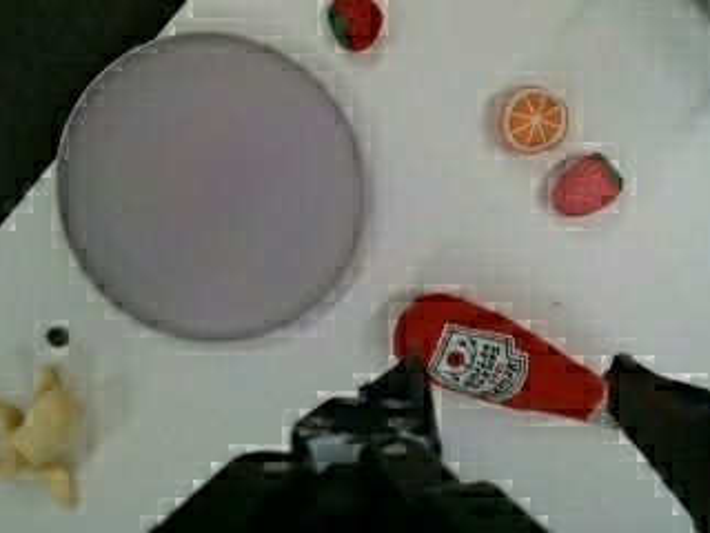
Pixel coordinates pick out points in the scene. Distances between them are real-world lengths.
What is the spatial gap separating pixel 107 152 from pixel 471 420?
360mm

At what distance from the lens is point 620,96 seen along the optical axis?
0.56m

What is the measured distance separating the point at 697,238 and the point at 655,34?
17.5cm

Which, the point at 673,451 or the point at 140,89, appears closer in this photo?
the point at 673,451

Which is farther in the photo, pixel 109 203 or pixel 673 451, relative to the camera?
pixel 109 203

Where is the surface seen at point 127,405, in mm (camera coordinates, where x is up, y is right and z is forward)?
(-113, -185, 571)

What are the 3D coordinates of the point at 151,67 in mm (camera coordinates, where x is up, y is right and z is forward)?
(150, -153, 525)

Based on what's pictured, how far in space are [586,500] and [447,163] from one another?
30.3 centimetres

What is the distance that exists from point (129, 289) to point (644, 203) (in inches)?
16.84

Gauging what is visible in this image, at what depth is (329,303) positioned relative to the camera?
22.53 inches

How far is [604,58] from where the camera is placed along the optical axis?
56.3 centimetres

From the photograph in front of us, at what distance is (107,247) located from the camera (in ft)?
1.80

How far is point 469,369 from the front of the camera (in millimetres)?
531

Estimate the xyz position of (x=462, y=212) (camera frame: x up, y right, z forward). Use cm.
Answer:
(4.5, 9.0, 56.6)

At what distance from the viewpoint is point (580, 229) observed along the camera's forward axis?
56.4 centimetres

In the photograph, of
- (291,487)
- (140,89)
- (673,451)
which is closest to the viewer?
(291,487)

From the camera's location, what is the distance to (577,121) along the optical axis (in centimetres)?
56.5

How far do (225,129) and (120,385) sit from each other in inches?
8.80

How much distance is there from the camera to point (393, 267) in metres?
0.57

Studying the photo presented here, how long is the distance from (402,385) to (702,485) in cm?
6.2

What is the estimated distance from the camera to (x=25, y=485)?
57.4cm

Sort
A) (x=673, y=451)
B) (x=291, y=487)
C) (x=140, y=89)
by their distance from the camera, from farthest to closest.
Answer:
1. (x=140, y=89)
2. (x=673, y=451)
3. (x=291, y=487)

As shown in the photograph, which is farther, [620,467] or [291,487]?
[620,467]
